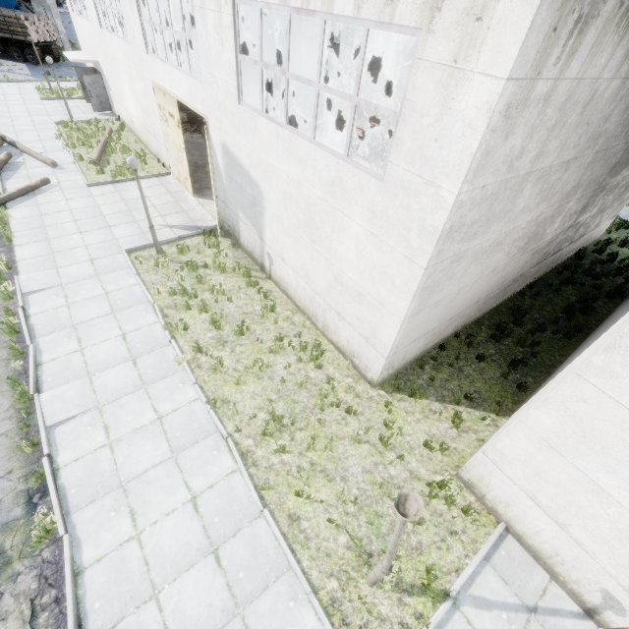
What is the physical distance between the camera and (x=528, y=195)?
641cm

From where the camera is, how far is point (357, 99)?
5516mm

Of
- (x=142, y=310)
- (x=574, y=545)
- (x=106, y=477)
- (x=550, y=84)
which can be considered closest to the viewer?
(x=550, y=84)

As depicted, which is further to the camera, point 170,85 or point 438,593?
point 170,85

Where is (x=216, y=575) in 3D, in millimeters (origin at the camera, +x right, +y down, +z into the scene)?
(-1677, 4476, 5395)

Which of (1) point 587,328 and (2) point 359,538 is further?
(1) point 587,328

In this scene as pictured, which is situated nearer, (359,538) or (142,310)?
(359,538)

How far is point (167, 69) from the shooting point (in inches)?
460

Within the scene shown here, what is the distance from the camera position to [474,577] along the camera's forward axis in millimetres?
5734

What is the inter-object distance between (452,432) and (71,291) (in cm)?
1169

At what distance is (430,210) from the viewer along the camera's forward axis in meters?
5.08

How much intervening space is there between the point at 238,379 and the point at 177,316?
3169 millimetres

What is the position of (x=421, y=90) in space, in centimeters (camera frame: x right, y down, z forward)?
(153, -321, 451)

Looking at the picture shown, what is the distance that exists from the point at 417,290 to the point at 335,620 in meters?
5.76

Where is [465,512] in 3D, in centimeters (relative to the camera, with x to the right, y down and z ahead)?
(306, 402, 638)

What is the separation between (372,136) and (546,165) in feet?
44.7

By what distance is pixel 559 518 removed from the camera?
206 inches

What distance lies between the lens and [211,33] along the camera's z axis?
8.38 m

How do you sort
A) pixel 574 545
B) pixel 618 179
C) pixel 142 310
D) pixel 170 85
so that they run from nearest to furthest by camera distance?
pixel 574 545
pixel 142 310
pixel 618 179
pixel 170 85

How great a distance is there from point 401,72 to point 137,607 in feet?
91.5

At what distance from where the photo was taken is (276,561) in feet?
18.4

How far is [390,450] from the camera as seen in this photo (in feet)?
23.7

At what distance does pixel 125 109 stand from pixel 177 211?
443 inches
